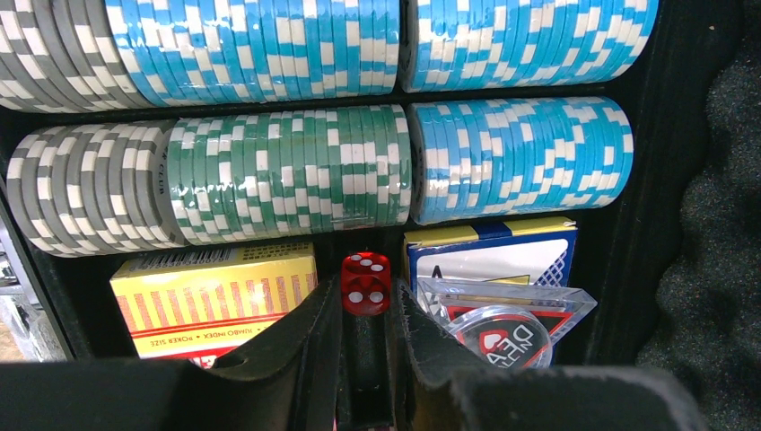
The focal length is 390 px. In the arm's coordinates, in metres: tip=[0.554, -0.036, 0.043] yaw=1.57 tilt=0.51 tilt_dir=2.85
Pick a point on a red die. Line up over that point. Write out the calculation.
Red die: at (365, 271)
Going straight down, the gripper lands at: (365, 282)
Gap right in the image: about -0.001 m
Gap up in the image: about 0.011 m
Image right, in the arm's axes = (cos(yaw), sin(yaw)) = (cos(1.57), sin(1.57)) = (0.001, 1.000)
Image up, in the arm's axes = (-sin(yaw), cos(yaw)) = (-1.000, 0.001)
Move = gap right * image right + gap up * image up = -0.001 * (0.001, 1.000) + 0.011 * (-1.000, 0.001) = (-0.011, -0.001) m
Target = tip + move = (0.554, -0.036) + (-0.011, -0.001) = (0.543, -0.037) m
Length of the move = sqrt((-0.011)^2 + (-0.001)^2) = 0.011 m
Lined up before the move (within 0.02 m)? 0.011 < 0.02, so yes
